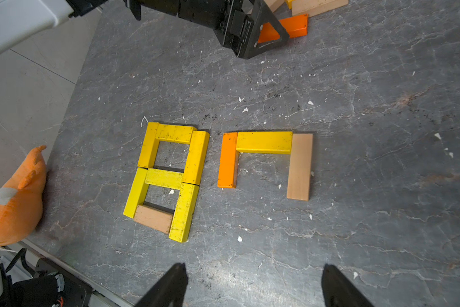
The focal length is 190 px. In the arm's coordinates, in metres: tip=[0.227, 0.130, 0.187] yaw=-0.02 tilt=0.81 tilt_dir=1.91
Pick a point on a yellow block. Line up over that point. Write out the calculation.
Yellow block: pixel (267, 142)
Where the gripper would land: (301, 241)
Offset right in the picture: about -0.044 m
Offset up in the picture: about 0.134 m
Picture right, in the arm's axes = (cos(yaw), sin(yaw)) = (cos(-0.02), sin(-0.02)) = (1.000, -0.020)
Picture up, in the arm's axes = (-sin(yaw), cos(yaw)) = (0.020, 1.000)
Move = offset right * picture right + offset up * picture up = -0.044 * (1.000, -0.020) + 0.134 * (0.020, 1.000) = (-0.041, 0.135) m
Target = tip + move = (0.227, 0.130) + (-0.041, 0.135) = (0.186, 0.265) m
Distance to move = sqrt((-0.041)^2 + 0.135^2) = 0.141 m
Already lined up (within 0.02 m)? 0.141 >= 0.02, so no
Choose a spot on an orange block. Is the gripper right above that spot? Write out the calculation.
Orange block: pixel (230, 154)
Where the gripper would land: (301, 241)
Offset right in the picture: about -0.108 m
Offset up in the picture: about 0.124 m
Picture right, in the arm's axes = (cos(yaw), sin(yaw)) = (cos(-0.02), sin(-0.02)) = (1.000, -0.020)
Picture up, in the arm's axes = (-sin(yaw), cos(yaw)) = (0.020, 1.000)
Move = offset right * picture right + offset up * picture up = -0.108 * (1.000, -0.020) + 0.124 * (0.020, 1.000) = (-0.106, 0.126) m
Target = tip + move = (0.227, 0.130) + (-0.106, 0.126) = (0.121, 0.256) m
Distance to move = sqrt((-0.106)^2 + 0.126^2) = 0.165 m
Lined up (within 0.02 m)? 0.165 >= 0.02, so no
